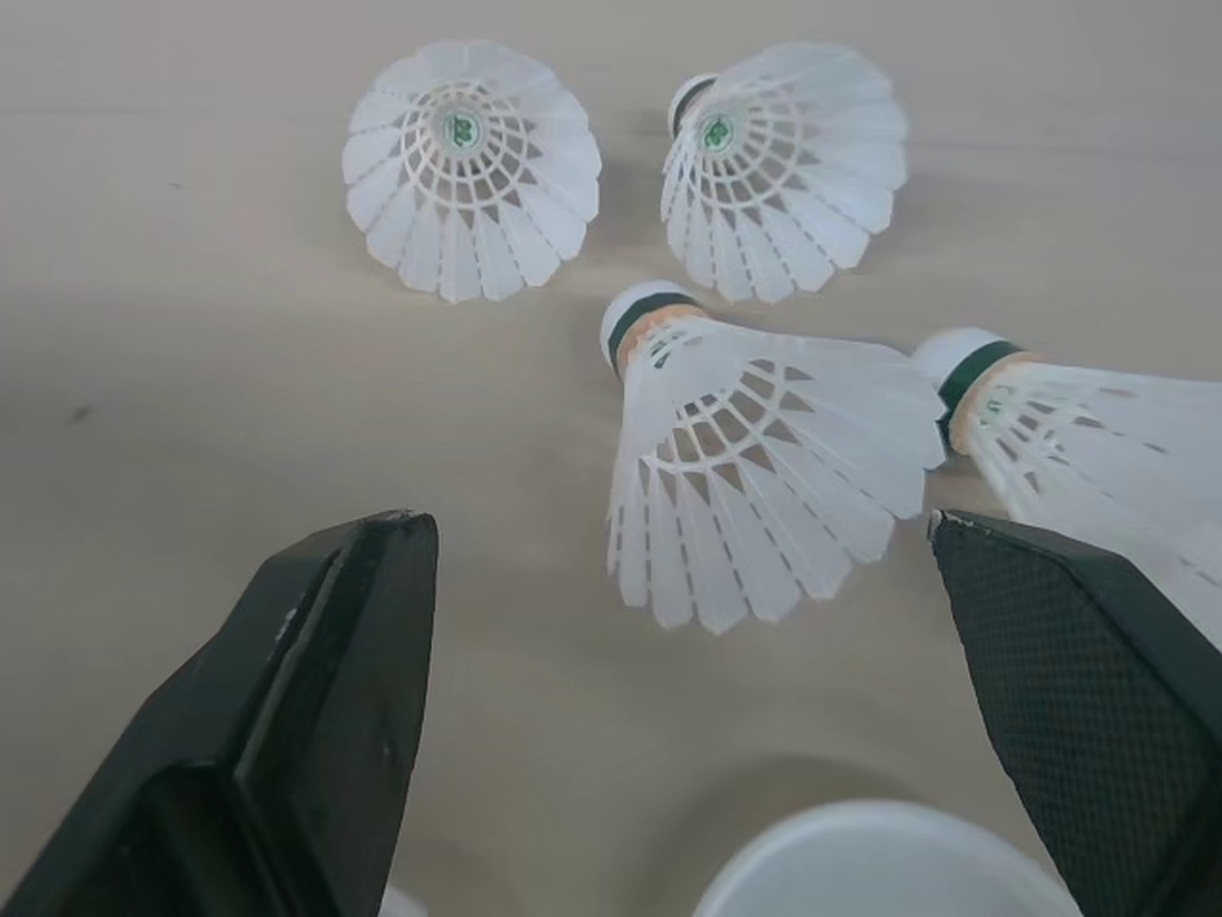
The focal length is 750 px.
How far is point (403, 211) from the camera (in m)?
0.224
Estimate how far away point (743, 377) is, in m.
0.173
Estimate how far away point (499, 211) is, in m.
0.226
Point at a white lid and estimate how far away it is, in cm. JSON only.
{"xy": [652, 287], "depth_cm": 21.1}
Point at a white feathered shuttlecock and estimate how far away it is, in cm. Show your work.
Position in the image: (787, 167)
Edges: (783, 46), (783, 297)
Apparent size = 297 − 46 = 251 px
True size ≈ 7.0 cm
Distance from the camera = focal length × true size ÷ apparent size = 750 × 7.0 ÷ 251 = 20.9 cm
